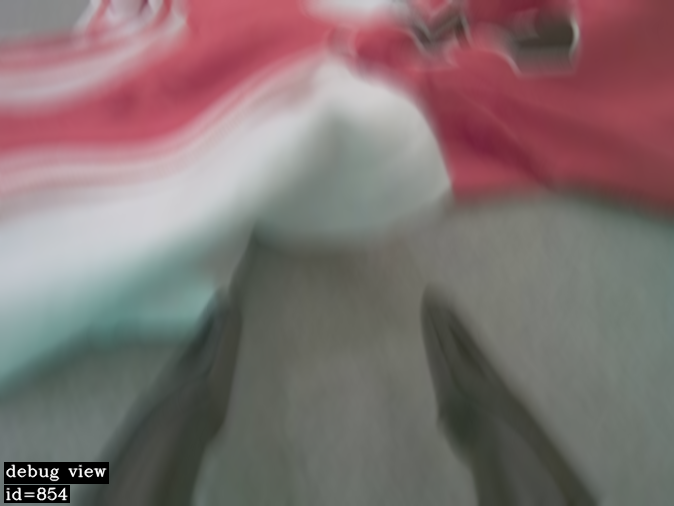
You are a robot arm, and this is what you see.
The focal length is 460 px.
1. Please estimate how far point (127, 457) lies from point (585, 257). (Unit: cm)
16.5
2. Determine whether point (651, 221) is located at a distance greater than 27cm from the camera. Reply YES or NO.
NO
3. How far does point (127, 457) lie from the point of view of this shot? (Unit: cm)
6.3
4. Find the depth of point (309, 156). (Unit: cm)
9.9
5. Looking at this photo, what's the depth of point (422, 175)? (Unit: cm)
11.0
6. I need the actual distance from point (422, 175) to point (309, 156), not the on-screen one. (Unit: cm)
2.8
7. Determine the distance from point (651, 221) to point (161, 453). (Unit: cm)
22.0
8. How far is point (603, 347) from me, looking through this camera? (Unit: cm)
14.3
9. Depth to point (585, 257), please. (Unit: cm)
17.1
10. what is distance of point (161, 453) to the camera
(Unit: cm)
6.4
